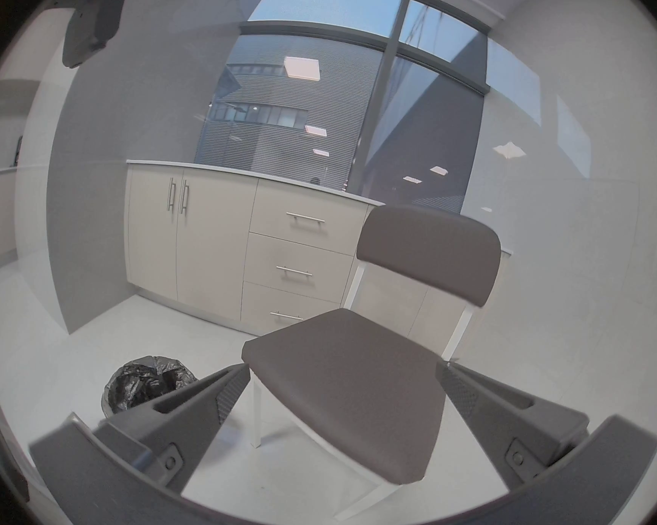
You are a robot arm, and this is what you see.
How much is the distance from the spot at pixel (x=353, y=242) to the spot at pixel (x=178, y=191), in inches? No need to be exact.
Approximately 32 inches
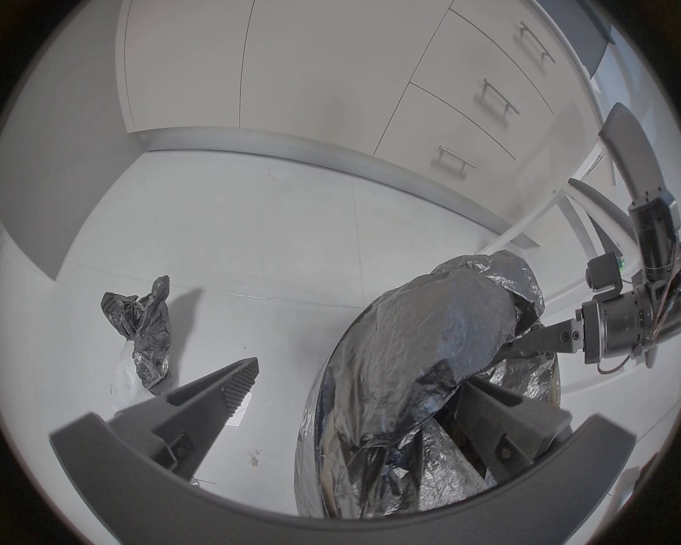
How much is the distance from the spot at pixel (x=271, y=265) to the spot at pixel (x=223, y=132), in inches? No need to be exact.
Approximately 18 inches
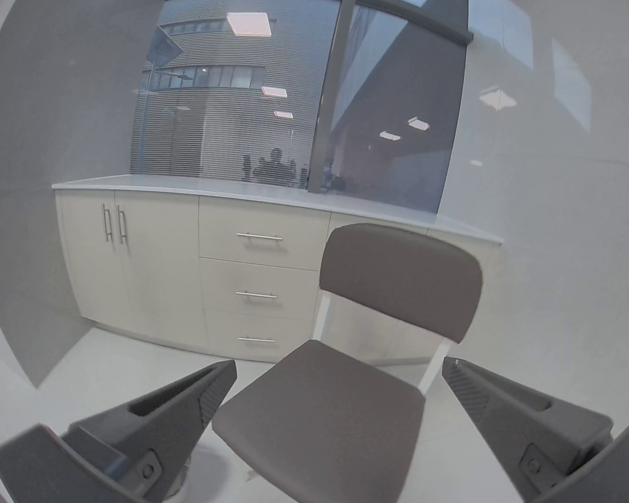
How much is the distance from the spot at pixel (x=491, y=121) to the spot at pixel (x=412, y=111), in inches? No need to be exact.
Approximately 18 inches
